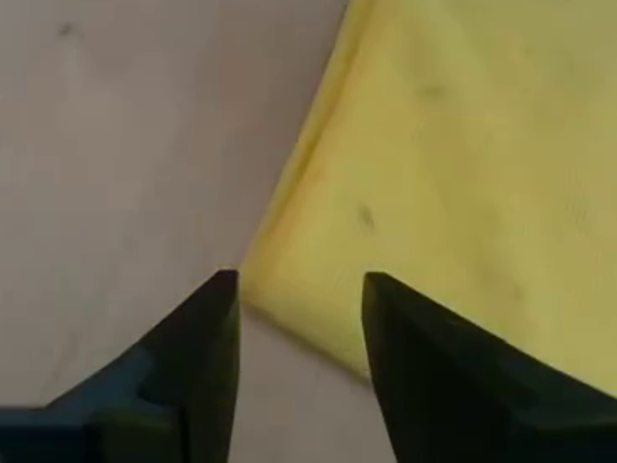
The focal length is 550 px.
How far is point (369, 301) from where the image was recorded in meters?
0.10

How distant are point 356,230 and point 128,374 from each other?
0.12m

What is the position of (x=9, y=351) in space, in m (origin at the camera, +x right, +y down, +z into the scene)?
(-0.079, 0.032, 0.136)

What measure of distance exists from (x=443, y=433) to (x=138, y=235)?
10.8 centimetres

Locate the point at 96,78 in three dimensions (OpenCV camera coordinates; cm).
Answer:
(-6.7, -4.8, 16.4)

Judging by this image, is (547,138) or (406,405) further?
(547,138)

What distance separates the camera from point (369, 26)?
0.20 meters

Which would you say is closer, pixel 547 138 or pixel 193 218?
pixel 193 218

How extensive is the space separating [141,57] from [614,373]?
180 mm

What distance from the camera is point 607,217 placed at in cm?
20.0

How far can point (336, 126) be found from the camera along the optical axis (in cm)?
18.3

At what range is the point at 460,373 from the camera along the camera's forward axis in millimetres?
70

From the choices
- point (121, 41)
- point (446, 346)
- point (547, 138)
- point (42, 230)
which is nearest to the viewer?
point (446, 346)

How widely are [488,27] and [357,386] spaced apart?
0.14m

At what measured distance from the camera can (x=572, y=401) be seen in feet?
0.21

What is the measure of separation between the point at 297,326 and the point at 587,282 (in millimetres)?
100

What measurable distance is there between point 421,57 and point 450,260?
0.246 feet

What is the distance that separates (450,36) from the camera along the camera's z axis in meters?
0.21

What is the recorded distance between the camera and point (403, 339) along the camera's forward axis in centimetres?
8.5

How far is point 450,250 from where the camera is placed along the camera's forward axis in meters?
0.18

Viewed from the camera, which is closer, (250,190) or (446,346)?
(446,346)

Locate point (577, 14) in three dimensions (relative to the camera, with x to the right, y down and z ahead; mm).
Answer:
(104, -85, 223)

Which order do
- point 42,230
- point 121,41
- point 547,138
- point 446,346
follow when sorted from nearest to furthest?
point 446,346
point 42,230
point 121,41
point 547,138
